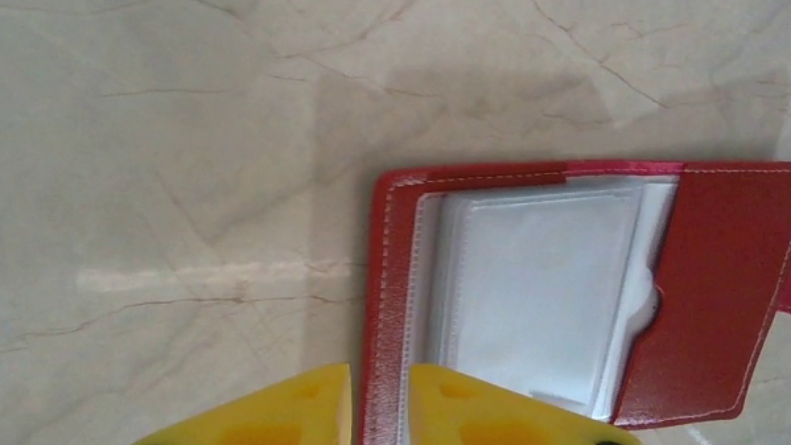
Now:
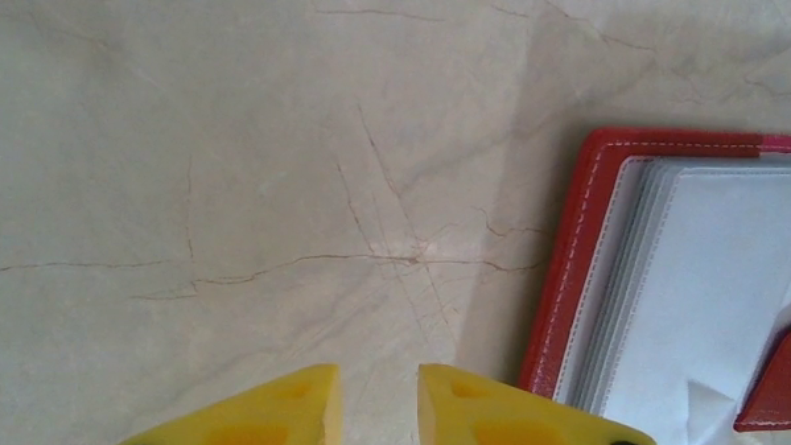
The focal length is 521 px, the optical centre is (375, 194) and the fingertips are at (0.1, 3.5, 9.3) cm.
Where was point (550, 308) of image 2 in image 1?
[373, 334]
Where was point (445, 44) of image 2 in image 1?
[229, 111]
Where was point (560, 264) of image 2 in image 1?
[374, 295]
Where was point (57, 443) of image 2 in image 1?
out of view
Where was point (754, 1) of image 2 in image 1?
[534, 46]
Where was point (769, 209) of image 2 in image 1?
[577, 229]
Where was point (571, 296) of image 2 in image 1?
[393, 322]
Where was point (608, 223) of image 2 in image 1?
[417, 254]
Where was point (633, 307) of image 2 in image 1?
[452, 331]
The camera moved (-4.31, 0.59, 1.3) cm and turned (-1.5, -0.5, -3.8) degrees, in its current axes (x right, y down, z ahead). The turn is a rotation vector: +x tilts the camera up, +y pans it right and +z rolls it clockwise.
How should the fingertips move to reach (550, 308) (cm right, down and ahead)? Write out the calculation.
Same point in image 1: (373, 334)
Lens distortion: small
Without the rotation = (373, 334) rotated by (1.5, 0.5, 3.8) degrees = (369, 319)
Disparity in x = 369 - 550 = -181 px
Pixels from centre = 369 - 375 = -6 px
Depth = (focal length * move right - pixels from centre * move ahead) / disparity = (521 * (-4.31) - (-6) * 1.3) / (-181) = (-2245.51 - (-7.8)) / (-181) = -2237.71 / (-181) = 12.4 cm
Right of the camera = (x - centre x) * depth / focal length = (550 - 375) * 12.4 / 521 = 4.2 cm
Down from the camera = (y - centre y) * depth / focal length = (308 - 194) * 12.4 / 521 = 2.7 cm
From the fingertips = (right, down, depth) - fingertips = (4.2, 2.7, 12.4) - (0.1, 3.5, 9.3) = (4.1, -0.8, 3.1) cm
Between the fingers? no
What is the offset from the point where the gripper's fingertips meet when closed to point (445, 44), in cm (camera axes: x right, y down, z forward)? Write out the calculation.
Same point in image 1: (229, 111)
Lens distortion: small
Without the rotation = (229, 111) rotated by (1.5, 0.5, 3.8) degrees = (239, 88)
Disparity in x = 239 - 445 = -206 px
Pixels from centre = 239 - 375 = -136 px
Depth = (focal length * move right - pixels from centre * move ahead) / disparity = (521 * (-4.31) - (-136) * 1.3) / (-206) = (-2245.51 - (-176.8)) / (-206) = -2068.71 / (-206) = 10.0 cm
Right of the camera = (x - centre x) * depth / focal length = (445 - 375) * 10.0 / 521 = 1.3 cm
Down from the camera = (y - centre y) * depth / focal length = (44 - 194) * 10.0 / 521 = -2.9 cm
From the fingertips = (right, down, depth) - fingertips = (1.3, -2.9, 10.0) - (0.1, 3.5, 9.3) = (1.2, -6.4, 0.7) cm
Between the fingers? no
